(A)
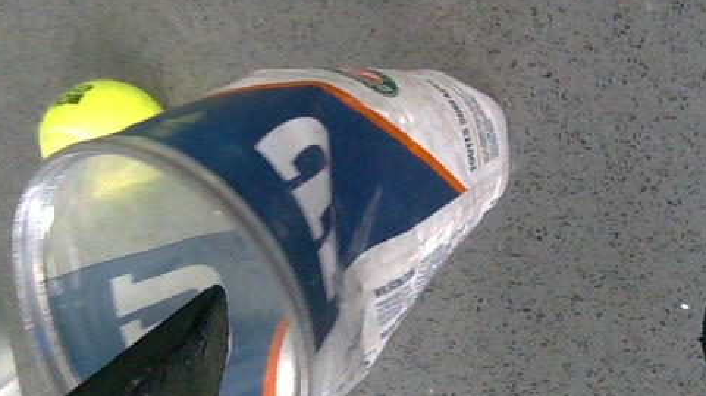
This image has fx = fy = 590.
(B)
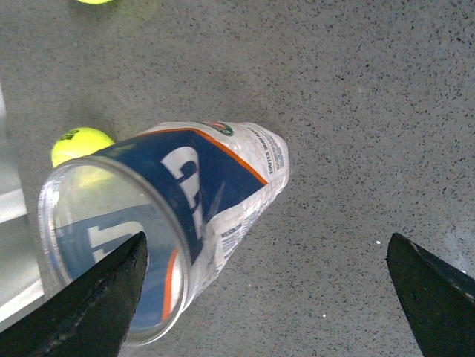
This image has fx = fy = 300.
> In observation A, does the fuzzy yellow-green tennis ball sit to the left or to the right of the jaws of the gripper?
left
